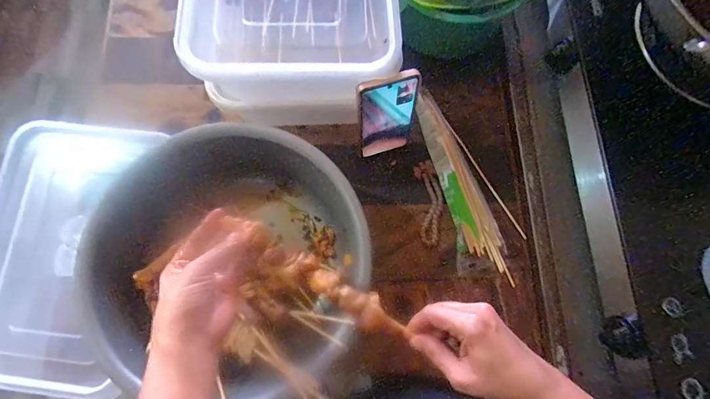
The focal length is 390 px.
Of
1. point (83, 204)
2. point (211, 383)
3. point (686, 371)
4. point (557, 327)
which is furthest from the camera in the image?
point (83, 204)

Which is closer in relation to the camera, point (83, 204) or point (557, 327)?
point (557, 327)

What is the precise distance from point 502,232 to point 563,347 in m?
0.167

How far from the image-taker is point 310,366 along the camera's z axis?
413 mm

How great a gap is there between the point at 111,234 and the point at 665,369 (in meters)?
0.661

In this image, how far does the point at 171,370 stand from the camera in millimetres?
312

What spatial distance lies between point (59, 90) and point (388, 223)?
5.424ft

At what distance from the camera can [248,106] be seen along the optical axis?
1.726 feet

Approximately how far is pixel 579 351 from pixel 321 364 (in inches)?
13.39

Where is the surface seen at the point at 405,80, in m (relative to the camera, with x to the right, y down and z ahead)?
(0.059, -0.139, 0.447)

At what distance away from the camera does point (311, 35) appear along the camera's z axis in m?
0.509

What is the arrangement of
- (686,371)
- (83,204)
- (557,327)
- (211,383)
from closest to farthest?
(211,383)
(686,371)
(557,327)
(83,204)

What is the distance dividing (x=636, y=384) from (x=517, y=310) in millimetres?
149

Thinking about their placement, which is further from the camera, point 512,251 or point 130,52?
point 130,52

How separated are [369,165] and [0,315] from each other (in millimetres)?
565

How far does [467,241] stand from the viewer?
557 millimetres

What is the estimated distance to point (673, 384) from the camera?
1.440 feet

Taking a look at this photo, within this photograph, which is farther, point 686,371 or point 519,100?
point 519,100

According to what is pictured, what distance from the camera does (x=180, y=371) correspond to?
31.3 centimetres

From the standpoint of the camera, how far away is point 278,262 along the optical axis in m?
0.370

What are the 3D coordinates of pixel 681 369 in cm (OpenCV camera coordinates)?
(37.0, 19.2, 43.7)

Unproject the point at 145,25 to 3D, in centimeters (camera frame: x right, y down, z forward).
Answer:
(-35.1, -29.2, 65.0)

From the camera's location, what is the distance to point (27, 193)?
576 millimetres
